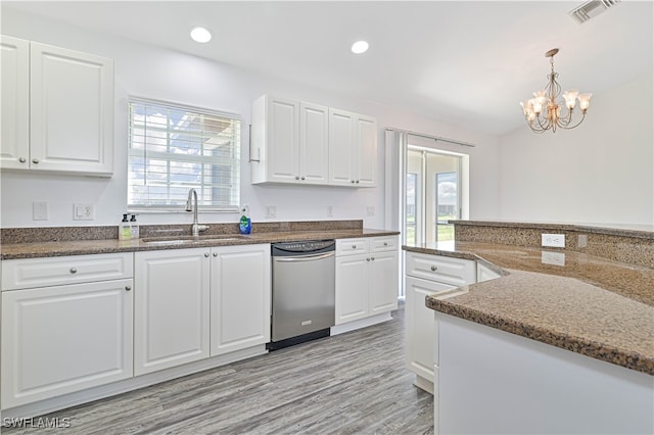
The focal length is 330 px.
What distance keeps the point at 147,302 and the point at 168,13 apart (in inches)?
82.0

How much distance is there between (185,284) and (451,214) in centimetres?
431

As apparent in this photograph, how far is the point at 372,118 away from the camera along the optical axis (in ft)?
12.2

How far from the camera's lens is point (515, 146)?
18.9ft

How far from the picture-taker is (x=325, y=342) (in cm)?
298

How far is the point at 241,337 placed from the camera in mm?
2551

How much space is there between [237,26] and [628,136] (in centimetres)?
535

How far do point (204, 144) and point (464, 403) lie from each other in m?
2.84

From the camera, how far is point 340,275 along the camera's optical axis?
3119 mm

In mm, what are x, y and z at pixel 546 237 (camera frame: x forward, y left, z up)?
(2027, -1342, -122)

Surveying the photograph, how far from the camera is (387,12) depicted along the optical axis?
2691mm

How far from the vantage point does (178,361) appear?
228cm

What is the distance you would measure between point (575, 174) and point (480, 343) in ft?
18.5

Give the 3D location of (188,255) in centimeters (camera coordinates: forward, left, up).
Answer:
(230, 96, -27)

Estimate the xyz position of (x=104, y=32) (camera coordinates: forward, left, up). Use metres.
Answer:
(2.54, 1.71, 1.43)

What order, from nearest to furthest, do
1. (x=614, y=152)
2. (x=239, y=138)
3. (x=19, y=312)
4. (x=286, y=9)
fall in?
(x=19, y=312)
(x=286, y=9)
(x=239, y=138)
(x=614, y=152)

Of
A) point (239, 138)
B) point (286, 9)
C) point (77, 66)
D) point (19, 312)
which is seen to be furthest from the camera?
point (239, 138)

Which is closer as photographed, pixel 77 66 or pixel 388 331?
pixel 77 66

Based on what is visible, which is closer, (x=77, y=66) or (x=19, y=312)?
(x=19, y=312)

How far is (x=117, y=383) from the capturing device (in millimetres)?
2115

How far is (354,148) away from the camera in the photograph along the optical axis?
358cm

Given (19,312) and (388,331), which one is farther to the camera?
(388,331)

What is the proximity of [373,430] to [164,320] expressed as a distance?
1.48m
